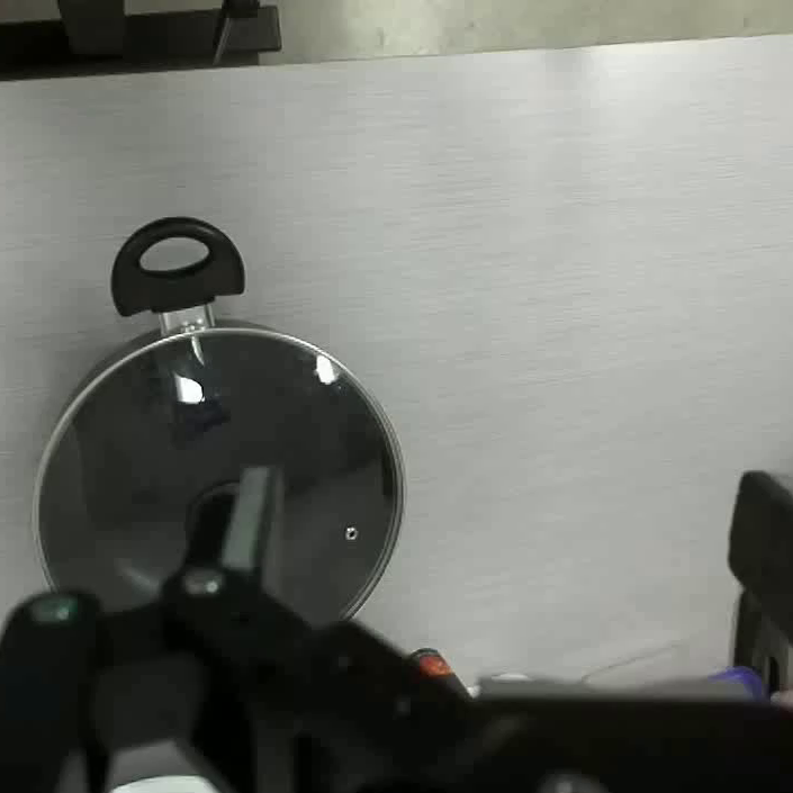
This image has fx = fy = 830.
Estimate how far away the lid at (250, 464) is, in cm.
54.4
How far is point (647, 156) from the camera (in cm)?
69.0
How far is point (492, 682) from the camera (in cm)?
76.4
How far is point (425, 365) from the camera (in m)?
0.684
